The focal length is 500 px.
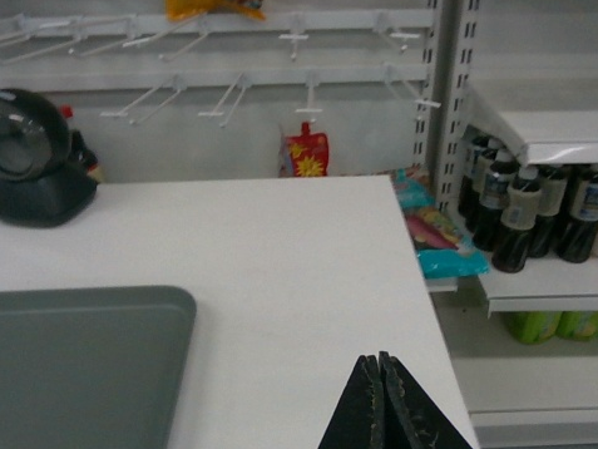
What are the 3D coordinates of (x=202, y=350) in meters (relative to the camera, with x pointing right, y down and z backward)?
(-0.073, 0.096, -0.382)

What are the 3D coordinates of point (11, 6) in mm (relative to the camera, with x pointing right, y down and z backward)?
(-495, -375, -926)

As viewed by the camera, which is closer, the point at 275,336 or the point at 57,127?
the point at 275,336

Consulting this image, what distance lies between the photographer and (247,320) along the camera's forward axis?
0.41m

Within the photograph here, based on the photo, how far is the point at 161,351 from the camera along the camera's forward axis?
376mm

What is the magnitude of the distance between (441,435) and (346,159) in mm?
1038

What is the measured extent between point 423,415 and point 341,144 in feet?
3.35

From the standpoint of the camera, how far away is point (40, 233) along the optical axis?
53.8cm

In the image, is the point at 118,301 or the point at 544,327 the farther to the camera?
the point at 544,327

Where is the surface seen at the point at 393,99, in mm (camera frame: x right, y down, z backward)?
(192, -253, -1033)

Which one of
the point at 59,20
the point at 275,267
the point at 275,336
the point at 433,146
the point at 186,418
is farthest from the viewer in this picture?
the point at 433,146

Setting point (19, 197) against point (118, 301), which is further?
point (19, 197)

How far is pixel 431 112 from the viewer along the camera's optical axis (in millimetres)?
1061

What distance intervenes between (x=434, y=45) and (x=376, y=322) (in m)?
0.74

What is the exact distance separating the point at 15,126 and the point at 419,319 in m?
0.43

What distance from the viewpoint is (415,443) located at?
72mm

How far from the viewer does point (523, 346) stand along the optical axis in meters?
1.11

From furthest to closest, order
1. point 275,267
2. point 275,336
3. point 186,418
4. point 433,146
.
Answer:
point 433,146, point 275,267, point 275,336, point 186,418

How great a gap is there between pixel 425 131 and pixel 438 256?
346 millimetres

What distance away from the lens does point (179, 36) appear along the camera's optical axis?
3.132ft

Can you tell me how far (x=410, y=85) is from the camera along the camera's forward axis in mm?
1014

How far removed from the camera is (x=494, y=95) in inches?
36.05

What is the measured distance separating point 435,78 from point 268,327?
0.79 metres
